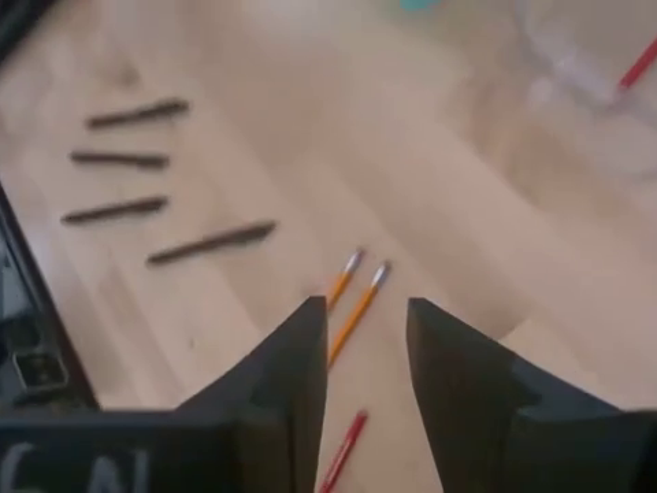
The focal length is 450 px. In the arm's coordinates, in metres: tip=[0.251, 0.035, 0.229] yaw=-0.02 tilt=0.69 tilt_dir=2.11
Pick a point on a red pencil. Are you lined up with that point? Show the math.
Red pencil: at (356, 426)
Spot straight below the gripper: (480, 336)
Offset right in the image: about -0.095 m
Offset up in the image: about -0.067 m
Image right, in the arm's axes = (cos(yaw), sin(yaw)) = (cos(-0.02), sin(-0.02)) = (1.000, -0.020)
Image up, in the arm's axes = (-sin(yaw), cos(yaw)) = (0.020, 1.000)
Move = offset right * image right + offset up * image up = -0.095 * (1.000, -0.020) + (-0.067) * (0.020, 1.000) = (-0.096, -0.065) m
Goal = tip + move = (0.251, 0.035) + (-0.096, -0.065) = (0.155, -0.030) m
Distance to move = sqrt((-0.096)^2 + (-0.065)^2) = 0.116 m
Lined up (within 0.02 m)? 0.116 >= 0.02, so no
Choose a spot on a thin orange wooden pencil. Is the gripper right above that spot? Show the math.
Thin orange wooden pencil: at (381, 274)
Spot straight below the gripper: (480, 336)
Offset right in the image: about -0.072 m
Offset up in the image: about 0.049 m
Image right, in the arm's axes = (cos(yaw), sin(yaw)) = (cos(-0.02), sin(-0.02)) = (1.000, -0.020)
Image up, in the arm's axes = (-sin(yaw), cos(yaw)) = (0.020, 1.000)
Move = offset right * image right + offset up * image up = -0.072 * (1.000, -0.020) + 0.049 * (0.020, 1.000) = (-0.071, 0.050) m
Goal = tip + move = (0.251, 0.035) + (-0.071, 0.050) = (0.180, 0.085) m
Distance to move = sqrt((-0.071)^2 + 0.050^2) = 0.087 m
Lined up (within 0.02 m)? 0.087 >= 0.02, so no
